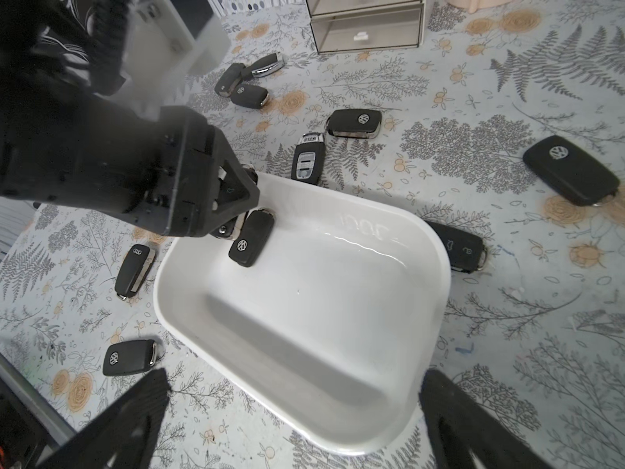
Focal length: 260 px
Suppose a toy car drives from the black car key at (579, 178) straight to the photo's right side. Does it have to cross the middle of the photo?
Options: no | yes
no
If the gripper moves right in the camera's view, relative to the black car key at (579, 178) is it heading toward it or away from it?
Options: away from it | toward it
toward it
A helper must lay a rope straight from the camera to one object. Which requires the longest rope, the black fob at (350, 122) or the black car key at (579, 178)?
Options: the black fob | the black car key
the black fob
